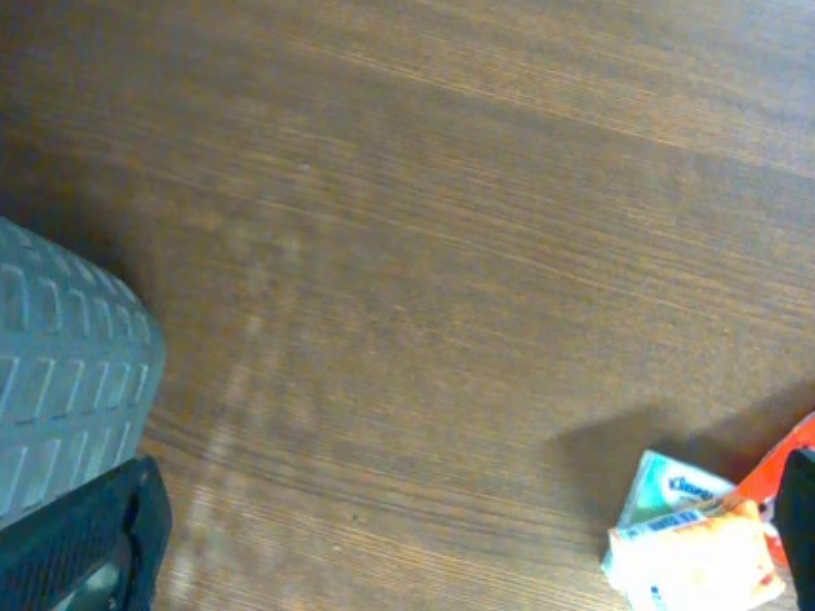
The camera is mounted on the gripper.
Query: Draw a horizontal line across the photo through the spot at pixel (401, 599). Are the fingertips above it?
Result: Yes
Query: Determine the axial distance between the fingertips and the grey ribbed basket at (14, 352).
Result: 11.6 centimeters
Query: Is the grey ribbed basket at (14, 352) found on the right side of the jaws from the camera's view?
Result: No
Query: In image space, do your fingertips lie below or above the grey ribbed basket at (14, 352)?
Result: Below
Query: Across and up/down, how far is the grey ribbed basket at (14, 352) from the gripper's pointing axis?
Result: 16.8 centimeters to the left, 5.3 centimeters down
